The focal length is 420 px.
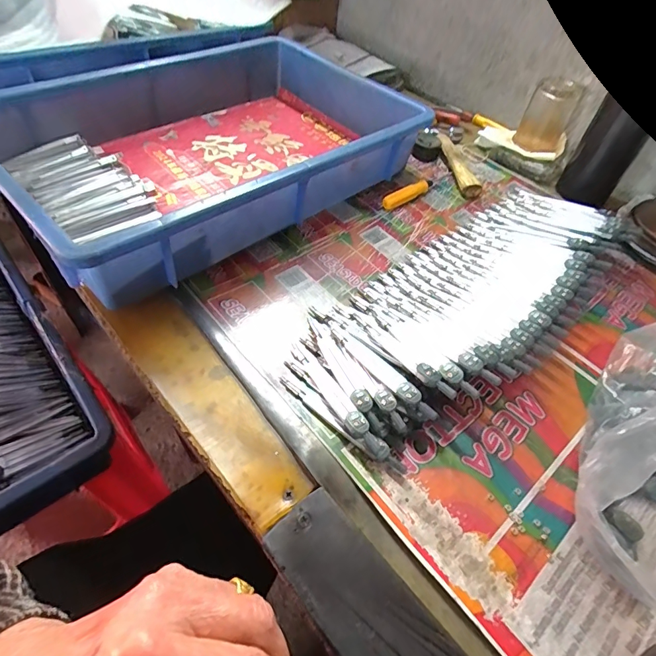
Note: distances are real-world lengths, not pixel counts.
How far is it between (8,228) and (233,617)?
1.650 metres

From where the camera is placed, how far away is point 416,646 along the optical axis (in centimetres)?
22.4

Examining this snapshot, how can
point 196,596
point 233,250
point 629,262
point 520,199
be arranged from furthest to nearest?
1. point 520,199
2. point 629,262
3. point 233,250
4. point 196,596

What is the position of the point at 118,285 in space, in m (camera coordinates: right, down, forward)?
(-0.167, -0.034, 0.334)

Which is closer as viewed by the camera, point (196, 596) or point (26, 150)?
point (196, 596)

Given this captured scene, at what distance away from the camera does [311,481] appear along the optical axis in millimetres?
283

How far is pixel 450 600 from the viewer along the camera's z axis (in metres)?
0.246

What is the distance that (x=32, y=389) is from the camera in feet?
1.452

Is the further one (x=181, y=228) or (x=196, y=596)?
(x=181, y=228)

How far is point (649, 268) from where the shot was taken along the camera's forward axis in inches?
18.22

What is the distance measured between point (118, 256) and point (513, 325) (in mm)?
311

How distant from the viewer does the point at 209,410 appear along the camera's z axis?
305mm

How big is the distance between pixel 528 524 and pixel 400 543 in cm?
8.9

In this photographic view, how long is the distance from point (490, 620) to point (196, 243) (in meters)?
0.338

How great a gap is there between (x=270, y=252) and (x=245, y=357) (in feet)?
0.426

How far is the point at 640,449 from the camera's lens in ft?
0.887

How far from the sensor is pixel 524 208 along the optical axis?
49.5 cm

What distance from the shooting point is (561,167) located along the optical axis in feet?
1.824

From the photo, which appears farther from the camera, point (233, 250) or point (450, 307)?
point (233, 250)

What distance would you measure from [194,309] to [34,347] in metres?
0.258

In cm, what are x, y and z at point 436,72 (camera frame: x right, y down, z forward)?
(17.4, -41.1, 67.5)

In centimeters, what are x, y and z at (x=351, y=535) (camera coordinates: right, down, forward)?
(1.4, 12.6, 25.4)

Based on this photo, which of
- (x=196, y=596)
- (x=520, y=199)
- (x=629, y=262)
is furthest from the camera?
(x=520, y=199)
